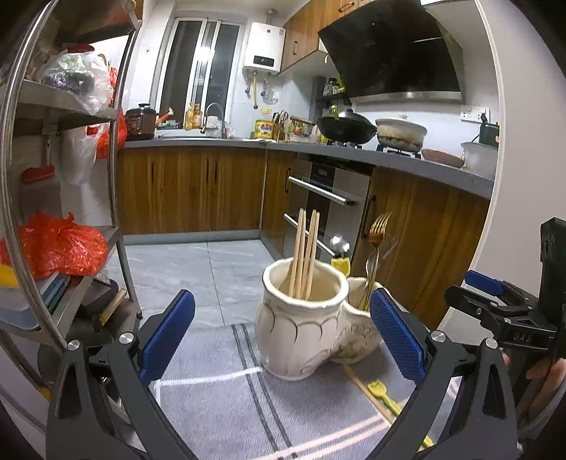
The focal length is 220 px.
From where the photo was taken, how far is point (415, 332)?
0.228 feet

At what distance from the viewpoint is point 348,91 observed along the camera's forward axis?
1294 mm

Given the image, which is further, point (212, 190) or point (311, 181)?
point (212, 190)

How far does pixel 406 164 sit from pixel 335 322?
491mm

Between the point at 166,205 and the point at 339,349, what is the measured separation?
1.540 metres

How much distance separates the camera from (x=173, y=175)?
1.370 m

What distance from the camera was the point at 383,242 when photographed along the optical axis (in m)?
0.287

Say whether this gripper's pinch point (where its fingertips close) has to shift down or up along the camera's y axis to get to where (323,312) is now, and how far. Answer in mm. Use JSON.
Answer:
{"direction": "down", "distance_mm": 36}

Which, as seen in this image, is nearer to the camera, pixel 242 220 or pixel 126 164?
pixel 126 164

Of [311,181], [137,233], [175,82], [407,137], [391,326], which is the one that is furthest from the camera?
[175,82]

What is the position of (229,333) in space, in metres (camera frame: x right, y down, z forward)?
(-0.072, 0.146, 0.284)

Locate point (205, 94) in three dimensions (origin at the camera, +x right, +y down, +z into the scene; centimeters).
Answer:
(-74.6, -137.7, 176.4)

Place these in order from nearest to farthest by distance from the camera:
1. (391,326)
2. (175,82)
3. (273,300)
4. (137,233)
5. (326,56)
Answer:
(391,326) < (273,300) < (326,56) < (137,233) < (175,82)

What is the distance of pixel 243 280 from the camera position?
128.7 centimetres

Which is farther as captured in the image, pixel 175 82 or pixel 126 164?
pixel 175 82

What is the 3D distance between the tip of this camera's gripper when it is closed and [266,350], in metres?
0.118

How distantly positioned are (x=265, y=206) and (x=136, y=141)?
1090 millimetres

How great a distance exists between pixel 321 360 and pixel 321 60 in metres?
1.826

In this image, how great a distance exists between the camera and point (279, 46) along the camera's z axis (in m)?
1.534

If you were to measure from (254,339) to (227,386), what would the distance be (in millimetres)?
87

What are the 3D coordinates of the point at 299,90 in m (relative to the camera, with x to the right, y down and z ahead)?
(0.178, -1.332, 1.722)

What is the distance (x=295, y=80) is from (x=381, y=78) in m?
0.968

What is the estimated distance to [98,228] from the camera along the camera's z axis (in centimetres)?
61.4

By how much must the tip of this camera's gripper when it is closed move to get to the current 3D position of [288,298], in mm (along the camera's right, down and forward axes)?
(7, 22, 49)

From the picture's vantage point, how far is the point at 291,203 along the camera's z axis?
1231 millimetres

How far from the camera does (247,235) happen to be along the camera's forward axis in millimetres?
1769

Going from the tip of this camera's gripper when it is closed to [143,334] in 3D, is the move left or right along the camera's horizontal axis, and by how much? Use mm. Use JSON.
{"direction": "left", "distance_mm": 55}
